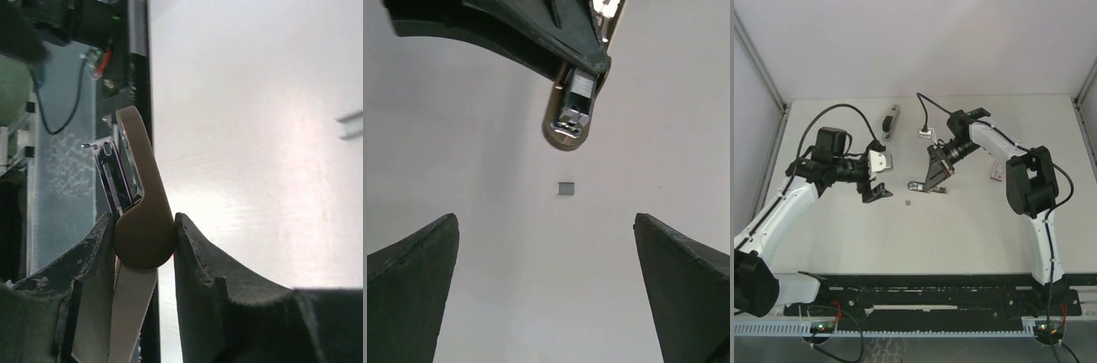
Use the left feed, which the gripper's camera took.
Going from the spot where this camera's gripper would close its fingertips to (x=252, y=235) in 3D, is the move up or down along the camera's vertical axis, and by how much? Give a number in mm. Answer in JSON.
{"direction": "down", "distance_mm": 27}

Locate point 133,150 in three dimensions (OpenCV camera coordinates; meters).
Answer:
(-0.019, -0.012, 0.125)

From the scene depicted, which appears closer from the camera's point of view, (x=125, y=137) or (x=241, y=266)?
(x=241, y=266)

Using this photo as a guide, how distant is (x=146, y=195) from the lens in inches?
4.98

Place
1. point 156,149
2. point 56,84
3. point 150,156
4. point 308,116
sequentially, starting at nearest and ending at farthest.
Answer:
point 150,156, point 308,116, point 156,149, point 56,84

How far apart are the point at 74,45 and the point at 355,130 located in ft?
1.857

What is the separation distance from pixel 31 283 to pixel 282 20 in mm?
269

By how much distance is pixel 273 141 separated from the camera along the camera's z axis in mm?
264

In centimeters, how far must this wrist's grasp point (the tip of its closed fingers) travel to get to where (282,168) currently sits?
14.5

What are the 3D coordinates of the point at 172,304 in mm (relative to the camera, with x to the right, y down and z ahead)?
(-11, 134, 354)

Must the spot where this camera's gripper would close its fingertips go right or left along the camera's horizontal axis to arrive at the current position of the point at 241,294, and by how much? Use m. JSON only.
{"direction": "right", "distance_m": 0.028}

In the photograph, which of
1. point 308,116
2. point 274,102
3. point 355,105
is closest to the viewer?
point 355,105

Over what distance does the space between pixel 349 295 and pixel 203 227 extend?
289 mm

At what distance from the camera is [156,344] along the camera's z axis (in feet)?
1.240

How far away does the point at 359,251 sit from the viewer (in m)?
0.212

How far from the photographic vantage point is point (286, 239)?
25.2 centimetres

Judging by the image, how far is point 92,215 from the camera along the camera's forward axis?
0.517 metres

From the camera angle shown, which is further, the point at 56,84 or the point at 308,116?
the point at 56,84

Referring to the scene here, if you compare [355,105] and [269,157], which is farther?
[269,157]

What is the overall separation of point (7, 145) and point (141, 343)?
2.962 feet

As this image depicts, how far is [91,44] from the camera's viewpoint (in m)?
0.460

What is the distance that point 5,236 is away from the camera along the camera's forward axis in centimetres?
106.0

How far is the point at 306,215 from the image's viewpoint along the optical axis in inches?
9.47

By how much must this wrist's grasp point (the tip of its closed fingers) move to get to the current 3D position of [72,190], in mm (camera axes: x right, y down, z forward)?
(-189, -1, 445)

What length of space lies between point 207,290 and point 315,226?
0.188 metres

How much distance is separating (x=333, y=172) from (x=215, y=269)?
0.563ft

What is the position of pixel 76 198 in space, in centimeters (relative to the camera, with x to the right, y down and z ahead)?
(-19.0, 3.1, 57.3)
